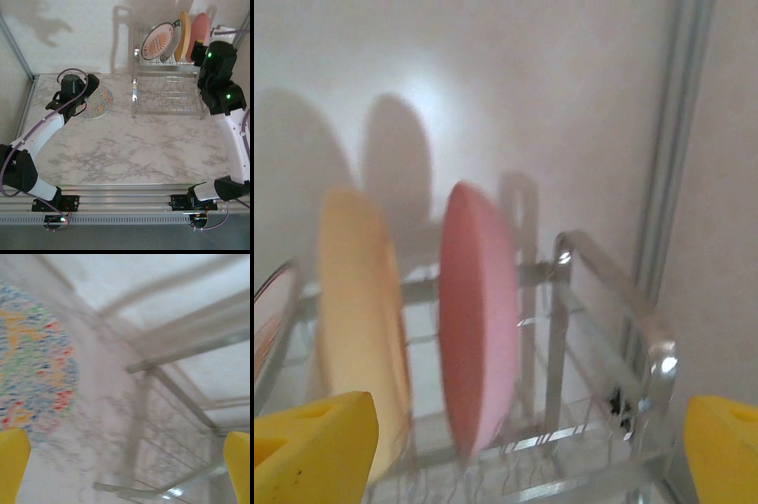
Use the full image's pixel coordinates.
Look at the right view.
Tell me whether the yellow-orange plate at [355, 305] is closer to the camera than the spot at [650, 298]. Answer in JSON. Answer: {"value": true}
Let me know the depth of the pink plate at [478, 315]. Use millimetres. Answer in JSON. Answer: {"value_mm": 230}
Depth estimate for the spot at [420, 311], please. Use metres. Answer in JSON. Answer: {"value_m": 0.539}
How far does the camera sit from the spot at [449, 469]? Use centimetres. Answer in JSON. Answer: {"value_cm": 60.5}
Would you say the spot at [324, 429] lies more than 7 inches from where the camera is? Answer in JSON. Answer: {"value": false}
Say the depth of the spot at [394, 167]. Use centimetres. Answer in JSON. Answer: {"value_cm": 43.7}
